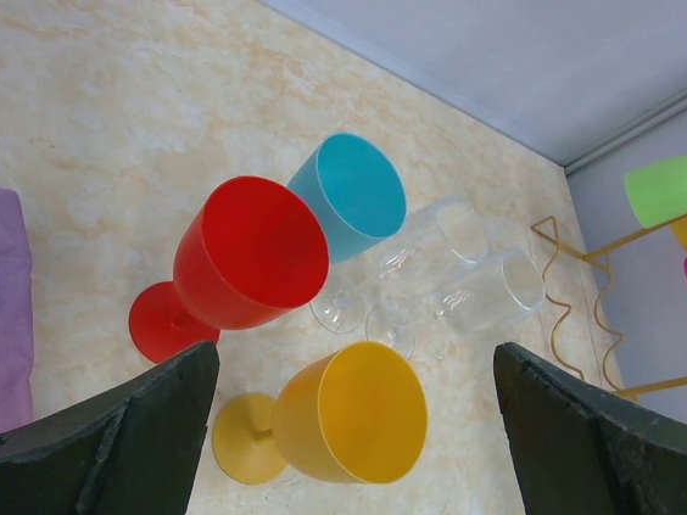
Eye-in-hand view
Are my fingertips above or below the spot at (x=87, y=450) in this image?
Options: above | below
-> above
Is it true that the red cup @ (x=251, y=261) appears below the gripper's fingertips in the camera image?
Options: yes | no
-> no
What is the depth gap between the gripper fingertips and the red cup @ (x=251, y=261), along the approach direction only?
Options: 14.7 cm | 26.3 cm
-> 14.7 cm
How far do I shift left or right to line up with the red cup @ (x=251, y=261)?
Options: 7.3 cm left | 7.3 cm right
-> 7.3 cm left
